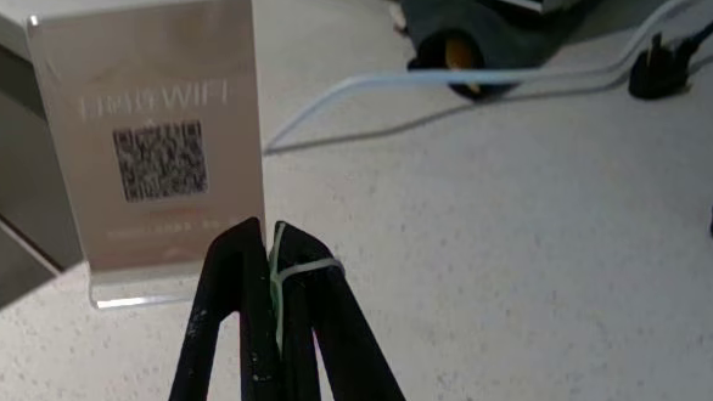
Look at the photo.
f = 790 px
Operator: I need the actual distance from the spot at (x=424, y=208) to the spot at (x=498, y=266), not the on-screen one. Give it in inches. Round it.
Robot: Looks like 2 inches.
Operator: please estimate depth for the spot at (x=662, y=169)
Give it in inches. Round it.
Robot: 20 inches from the camera.
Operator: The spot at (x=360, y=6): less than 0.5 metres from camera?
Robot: nope
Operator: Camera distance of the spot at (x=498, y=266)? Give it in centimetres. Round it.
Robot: I'd estimate 44 centimetres.
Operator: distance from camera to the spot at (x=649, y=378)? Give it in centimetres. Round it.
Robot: Estimated at 39 centimetres.
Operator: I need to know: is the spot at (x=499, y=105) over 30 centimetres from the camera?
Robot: yep
